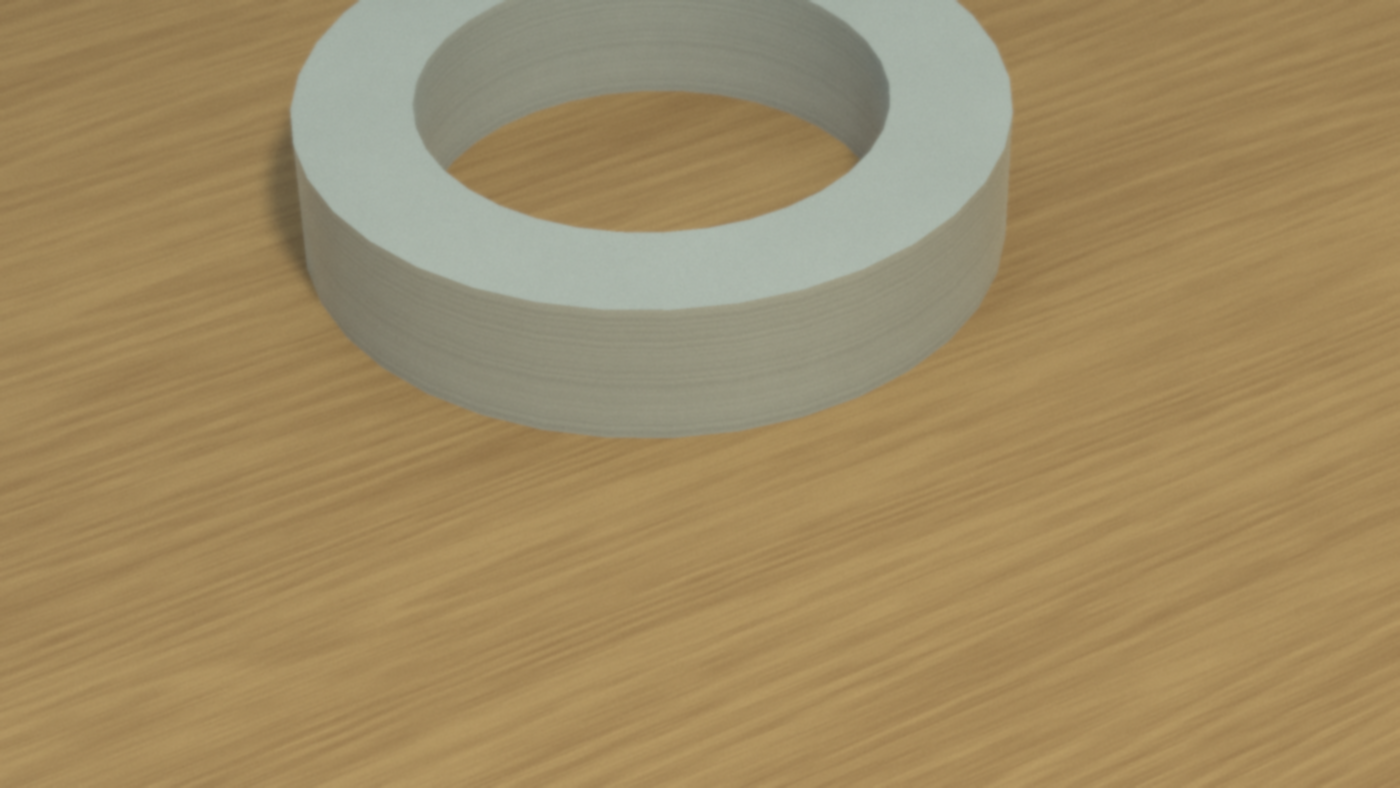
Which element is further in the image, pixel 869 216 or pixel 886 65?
pixel 886 65

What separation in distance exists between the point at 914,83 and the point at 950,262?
0.124 ft

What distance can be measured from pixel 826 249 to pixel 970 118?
0.042 meters

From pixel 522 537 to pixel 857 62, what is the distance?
4.38 inches

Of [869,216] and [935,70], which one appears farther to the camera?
[935,70]

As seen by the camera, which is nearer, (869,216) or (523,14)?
(869,216)

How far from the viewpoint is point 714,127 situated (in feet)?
1.739

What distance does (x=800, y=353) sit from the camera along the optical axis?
18.13 inches

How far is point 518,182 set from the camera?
1.699 feet

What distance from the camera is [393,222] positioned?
46.8 centimetres

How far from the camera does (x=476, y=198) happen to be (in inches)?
18.60

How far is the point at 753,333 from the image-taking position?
45.5cm

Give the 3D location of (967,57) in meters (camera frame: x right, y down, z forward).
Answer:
(0.043, -0.054, 0.502)

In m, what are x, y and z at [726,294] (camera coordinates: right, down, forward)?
(0.004, -0.014, 0.453)

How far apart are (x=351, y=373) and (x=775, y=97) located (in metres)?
0.099

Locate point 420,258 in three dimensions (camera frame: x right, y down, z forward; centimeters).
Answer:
(-4.1, -2.0, 46.1)

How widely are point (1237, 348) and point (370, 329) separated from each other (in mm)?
134

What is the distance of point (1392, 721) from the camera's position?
0.416 meters

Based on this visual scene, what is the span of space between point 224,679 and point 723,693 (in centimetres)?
6.8

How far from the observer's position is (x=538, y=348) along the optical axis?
0.457 metres

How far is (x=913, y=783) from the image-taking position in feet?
1.340
